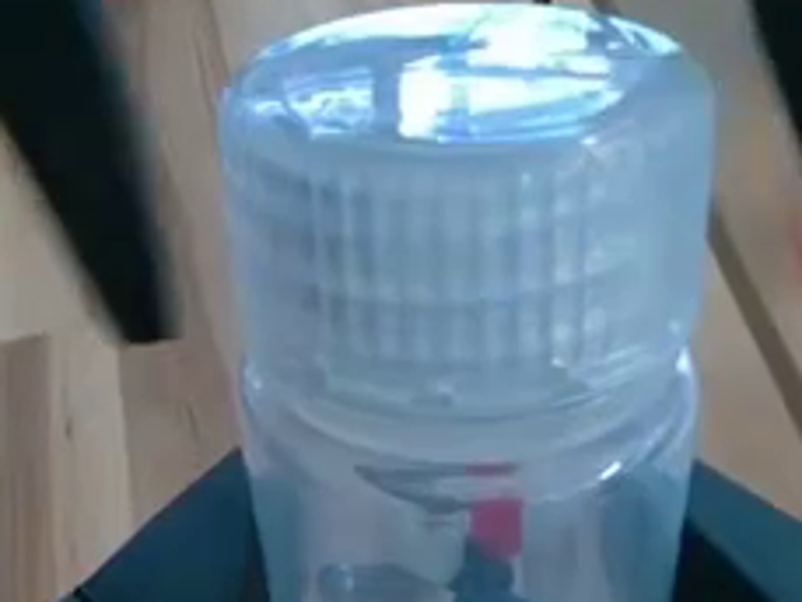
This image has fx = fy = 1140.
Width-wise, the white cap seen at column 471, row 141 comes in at 3.4 cm.
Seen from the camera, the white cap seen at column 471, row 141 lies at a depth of 7.4 cm.
